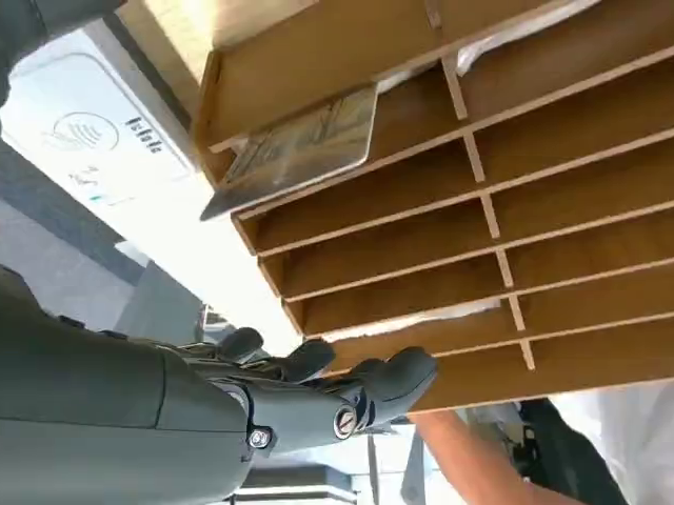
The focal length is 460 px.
**Question:** Can you see whether the card at (300, 146) or pixel (623, 247) is farther from the camera?
**Answer:** pixel (623, 247)

**Question:** Looking at this photo, what's the depth of pixel (280, 286), in cm? Round it. Number only.
**Answer:** 22

**Question:** please estimate depth for pixel (137, 89)
Answer in cm. Round it. Number only.
**Answer:** 20

**Question:** Please give distance of pixel (623, 247) from the card at (300, 146). Answer in cm. Round it. Number only.
**Answer:** 14

**Question:** Give me the depth of pixel (314, 158). Answer in cm. Round it. Number only.
**Answer:** 13

**Question:** distance camera pixel (106, 156)
Answer in cm. Round it. Number only.
**Answer:** 23

**Question:** how much deeper in the frame is pixel (85, 126) than pixel (391, 117)
Answer in cm. Round it. Number only.
**Answer:** 3

